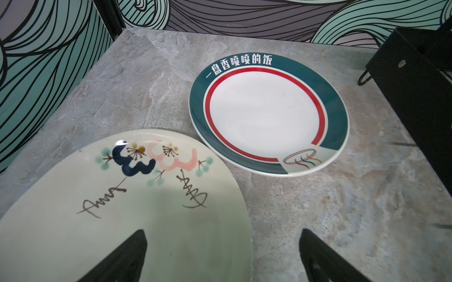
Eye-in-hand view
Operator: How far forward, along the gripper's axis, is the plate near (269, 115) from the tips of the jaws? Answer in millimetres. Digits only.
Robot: 143
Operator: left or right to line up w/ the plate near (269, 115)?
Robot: right
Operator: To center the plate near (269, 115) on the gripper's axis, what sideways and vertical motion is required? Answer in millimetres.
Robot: right by 62, then up by 25
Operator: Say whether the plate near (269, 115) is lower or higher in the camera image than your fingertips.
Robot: higher
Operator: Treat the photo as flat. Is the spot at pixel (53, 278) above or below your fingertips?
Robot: below
